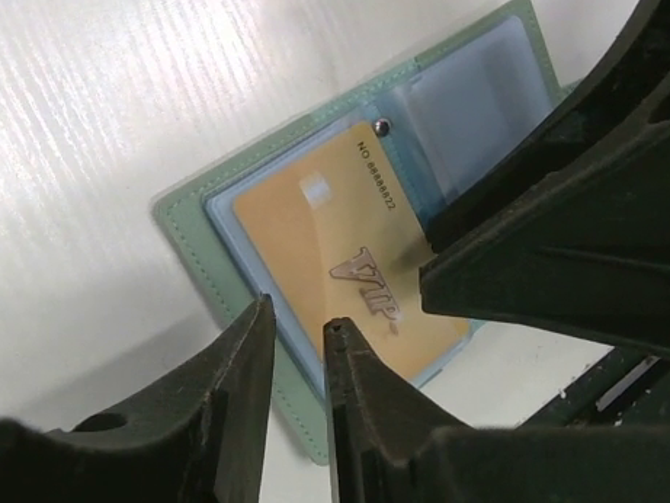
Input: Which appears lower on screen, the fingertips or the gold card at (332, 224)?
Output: the fingertips
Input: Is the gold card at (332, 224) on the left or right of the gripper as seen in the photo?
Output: right
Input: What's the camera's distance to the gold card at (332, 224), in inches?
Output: 7.2
